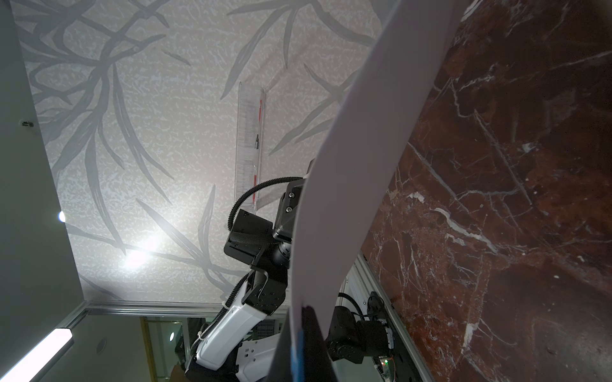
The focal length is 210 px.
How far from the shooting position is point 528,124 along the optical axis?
0.24 meters

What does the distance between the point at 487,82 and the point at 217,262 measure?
0.81 meters

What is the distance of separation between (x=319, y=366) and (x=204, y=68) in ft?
2.23

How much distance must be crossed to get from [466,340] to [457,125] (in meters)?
0.29

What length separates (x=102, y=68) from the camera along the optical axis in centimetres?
56.5

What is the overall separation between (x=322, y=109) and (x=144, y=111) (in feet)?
1.65

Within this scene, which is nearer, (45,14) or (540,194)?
(540,194)

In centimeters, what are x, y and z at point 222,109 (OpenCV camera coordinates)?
(-21.7, -22.2, 61.4)

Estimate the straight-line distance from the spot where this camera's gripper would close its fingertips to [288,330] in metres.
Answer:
0.02

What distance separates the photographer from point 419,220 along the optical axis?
406mm

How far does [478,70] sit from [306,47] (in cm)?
41.6

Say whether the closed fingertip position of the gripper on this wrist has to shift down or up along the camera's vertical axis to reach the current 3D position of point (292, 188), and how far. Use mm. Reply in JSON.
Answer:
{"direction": "up", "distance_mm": 56}

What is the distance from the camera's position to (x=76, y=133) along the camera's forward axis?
61.0 centimetres

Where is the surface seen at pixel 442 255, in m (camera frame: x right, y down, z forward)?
(0.231, 0.095, 0.345)

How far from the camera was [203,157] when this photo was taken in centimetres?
65.3

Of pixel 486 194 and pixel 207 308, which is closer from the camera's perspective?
pixel 486 194

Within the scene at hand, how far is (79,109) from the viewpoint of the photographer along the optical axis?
1.940 ft

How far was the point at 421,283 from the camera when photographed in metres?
0.39

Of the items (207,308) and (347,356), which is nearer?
(347,356)

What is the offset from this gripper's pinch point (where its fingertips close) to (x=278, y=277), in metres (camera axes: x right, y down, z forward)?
(-0.034, 0.074, 0.245)

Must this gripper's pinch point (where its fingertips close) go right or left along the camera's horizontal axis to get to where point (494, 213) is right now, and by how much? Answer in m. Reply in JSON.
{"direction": "right", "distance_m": 0.241}

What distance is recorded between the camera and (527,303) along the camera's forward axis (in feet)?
0.74

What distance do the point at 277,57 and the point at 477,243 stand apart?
1.910 feet

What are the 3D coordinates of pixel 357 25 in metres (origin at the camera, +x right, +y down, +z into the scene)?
(0.156, -0.412, 0.571)

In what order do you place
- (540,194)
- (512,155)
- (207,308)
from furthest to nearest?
(207,308) → (512,155) → (540,194)

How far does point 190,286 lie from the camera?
2.601 feet

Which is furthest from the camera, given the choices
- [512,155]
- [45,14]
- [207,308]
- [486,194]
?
[207,308]
